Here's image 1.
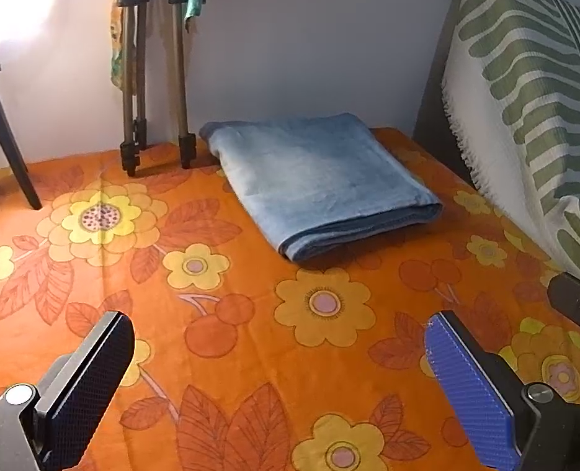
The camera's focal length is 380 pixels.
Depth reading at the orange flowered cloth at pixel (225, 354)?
It's roughly 30.4cm from the lens.
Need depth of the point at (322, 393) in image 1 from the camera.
The point at (322, 393) in image 1 sits about 28.5cm away.
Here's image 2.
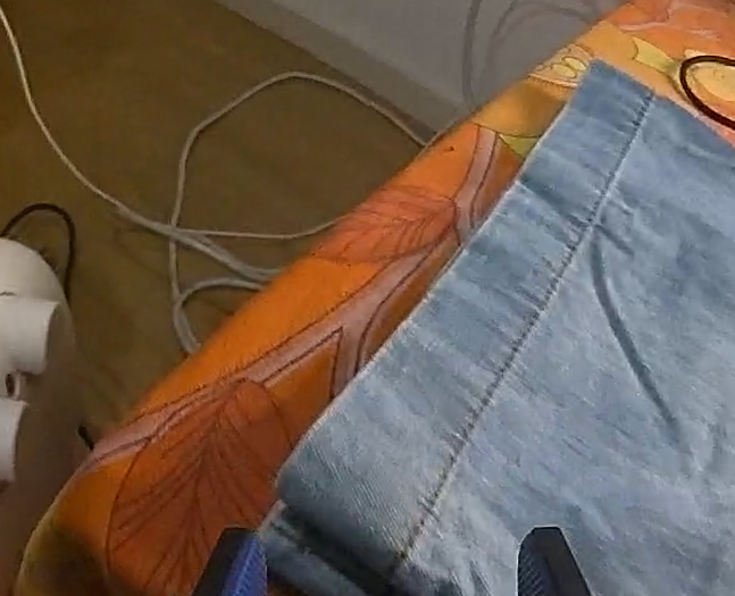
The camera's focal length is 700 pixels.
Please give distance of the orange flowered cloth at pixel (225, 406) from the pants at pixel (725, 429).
Looks like 13.3cm.
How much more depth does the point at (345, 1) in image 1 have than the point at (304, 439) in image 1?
It's 27.5cm farther away.
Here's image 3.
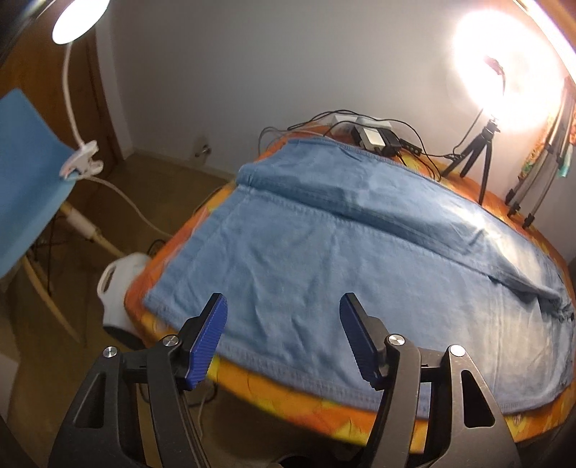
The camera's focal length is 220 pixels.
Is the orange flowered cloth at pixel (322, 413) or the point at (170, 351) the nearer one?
The point at (170, 351) sits closer.
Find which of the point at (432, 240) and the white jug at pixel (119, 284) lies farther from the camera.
The white jug at pixel (119, 284) lies farther out.
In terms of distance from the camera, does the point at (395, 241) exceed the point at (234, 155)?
no
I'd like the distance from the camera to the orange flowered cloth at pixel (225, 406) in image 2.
About 15.9cm.
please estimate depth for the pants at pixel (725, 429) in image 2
That's 17.4cm.
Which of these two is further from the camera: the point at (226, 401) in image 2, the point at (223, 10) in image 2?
Probably the point at (223, 10) in image 2.
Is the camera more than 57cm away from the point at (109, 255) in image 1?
no
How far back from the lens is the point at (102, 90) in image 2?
Somewhere near 74.5cm.
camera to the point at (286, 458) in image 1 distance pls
Close to 23.8cm.
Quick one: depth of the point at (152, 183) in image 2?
About 67.6cm.
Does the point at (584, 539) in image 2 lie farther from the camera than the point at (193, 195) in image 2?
no
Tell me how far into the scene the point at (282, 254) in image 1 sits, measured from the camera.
40.4cm, roughly.
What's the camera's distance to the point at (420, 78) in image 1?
Estimated at 67.4cm.
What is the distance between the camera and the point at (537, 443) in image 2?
The depth is 15.9cm.
